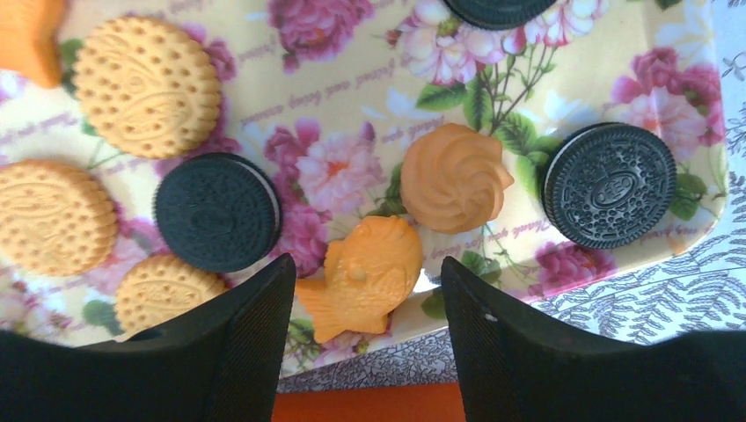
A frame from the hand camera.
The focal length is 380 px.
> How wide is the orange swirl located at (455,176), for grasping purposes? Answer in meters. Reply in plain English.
Edge to edge, the orange swirl located at (455,176) spans 0.040 m.
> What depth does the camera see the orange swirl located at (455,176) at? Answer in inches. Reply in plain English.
The camera is separated from the orange swirl located at (455,176) by 5.4 in.
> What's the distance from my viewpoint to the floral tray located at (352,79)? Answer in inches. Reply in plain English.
The floral tray located at (352,79) is at a depth of 5.4 in.
